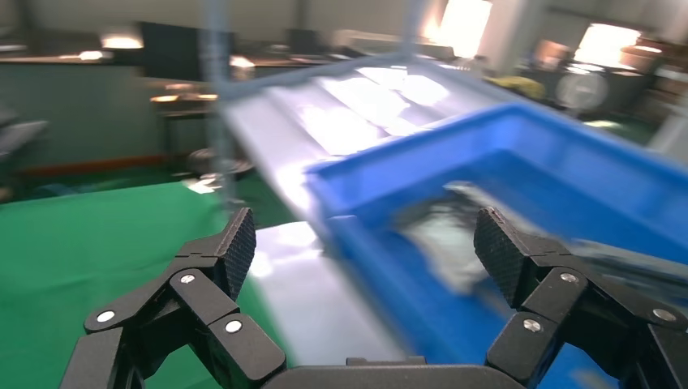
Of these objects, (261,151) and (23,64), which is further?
(23,64)

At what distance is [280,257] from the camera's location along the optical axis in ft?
2.81

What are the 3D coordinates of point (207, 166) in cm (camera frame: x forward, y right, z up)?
(200.5, -78.9, 18.2)

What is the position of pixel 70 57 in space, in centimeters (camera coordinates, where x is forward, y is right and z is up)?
(233.8, -184.4, 94.0)

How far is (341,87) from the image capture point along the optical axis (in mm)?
814

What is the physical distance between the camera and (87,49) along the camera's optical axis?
7.993ft

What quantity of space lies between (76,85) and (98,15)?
1.893ft

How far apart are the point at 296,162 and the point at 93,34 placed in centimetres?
303.6

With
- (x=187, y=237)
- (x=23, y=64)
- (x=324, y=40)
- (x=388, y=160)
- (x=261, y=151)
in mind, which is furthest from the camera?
(x=324, y=40)

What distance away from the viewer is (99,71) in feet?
8.00

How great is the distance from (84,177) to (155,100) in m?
0.85

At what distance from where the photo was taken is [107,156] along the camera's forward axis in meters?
2.75

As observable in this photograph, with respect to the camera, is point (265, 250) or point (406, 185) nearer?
point (406, 185)

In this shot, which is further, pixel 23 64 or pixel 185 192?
pixel 23 64

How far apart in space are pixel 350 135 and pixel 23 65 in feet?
8.91

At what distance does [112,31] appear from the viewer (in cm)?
264.9

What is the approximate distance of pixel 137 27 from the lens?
92.16 inches

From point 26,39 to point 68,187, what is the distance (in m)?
1.04

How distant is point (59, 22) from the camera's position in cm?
249.5

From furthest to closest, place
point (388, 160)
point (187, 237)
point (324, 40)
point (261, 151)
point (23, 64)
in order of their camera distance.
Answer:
point (324, 40) → point (23, 64) → point (187, 237) → point (261, 151) → point (388, 160)

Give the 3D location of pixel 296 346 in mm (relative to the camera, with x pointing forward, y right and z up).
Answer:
(663, -94, -278)

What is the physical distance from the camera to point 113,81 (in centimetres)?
250.4

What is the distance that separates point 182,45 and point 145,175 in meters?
1.06
